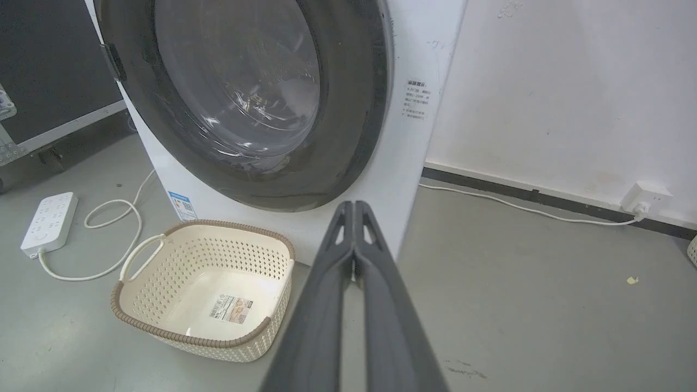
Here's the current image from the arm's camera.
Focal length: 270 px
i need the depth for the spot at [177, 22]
roughly 40.5 centimeters
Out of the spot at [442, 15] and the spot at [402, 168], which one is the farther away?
the spot at [402, 168]
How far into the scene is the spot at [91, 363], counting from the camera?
roughly 49.2 centimeters
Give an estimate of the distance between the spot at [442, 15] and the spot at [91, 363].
roughly 83.0 centimeters
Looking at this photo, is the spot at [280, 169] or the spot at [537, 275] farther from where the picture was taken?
the spot at [537, 275]
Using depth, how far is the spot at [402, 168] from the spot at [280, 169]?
roughly 19.0 centimeters
